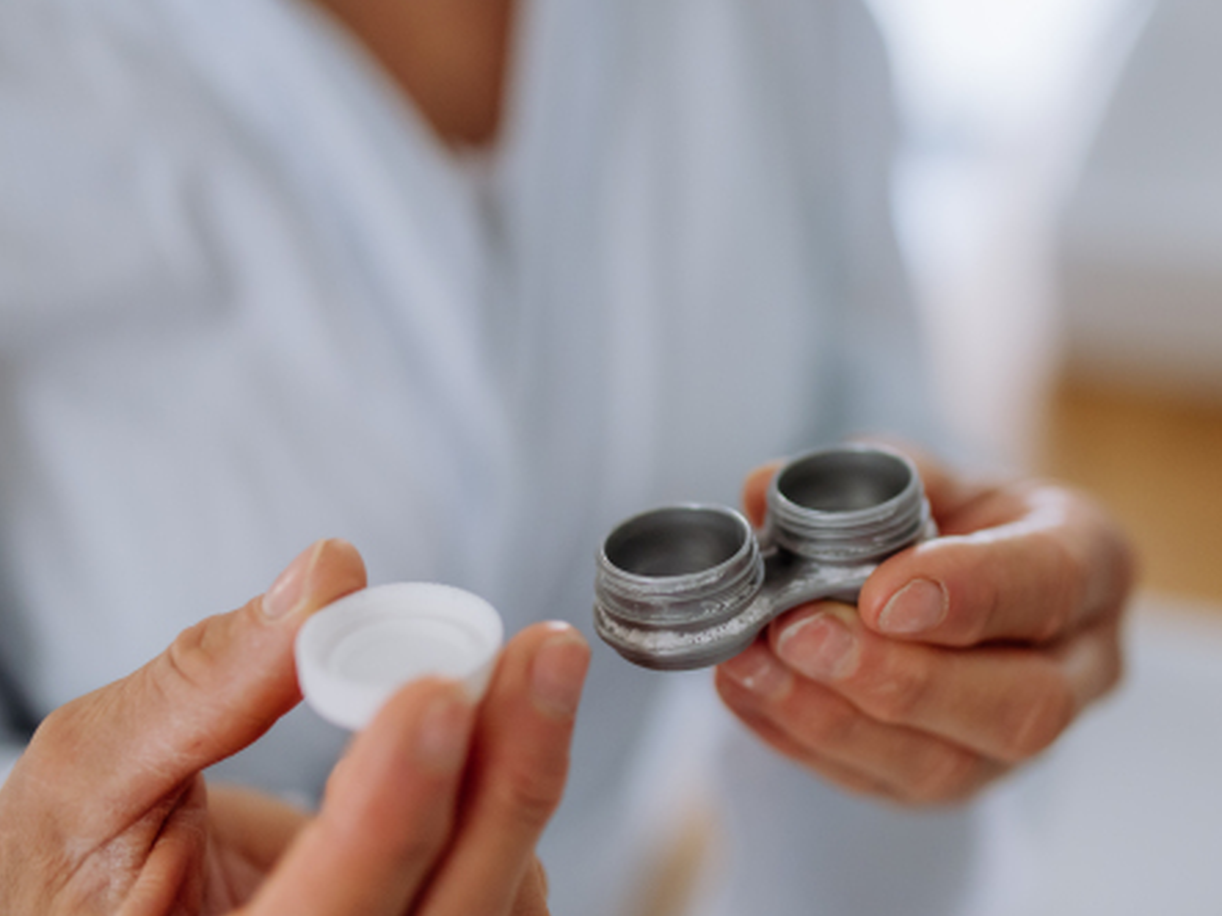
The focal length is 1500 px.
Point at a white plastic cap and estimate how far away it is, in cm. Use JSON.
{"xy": [395, 646], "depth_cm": 20.0}
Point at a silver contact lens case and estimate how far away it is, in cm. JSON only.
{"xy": [751, 569], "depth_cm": 23.3}
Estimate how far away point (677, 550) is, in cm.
24.1
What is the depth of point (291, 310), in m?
0.322
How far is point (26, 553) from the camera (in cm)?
28.8
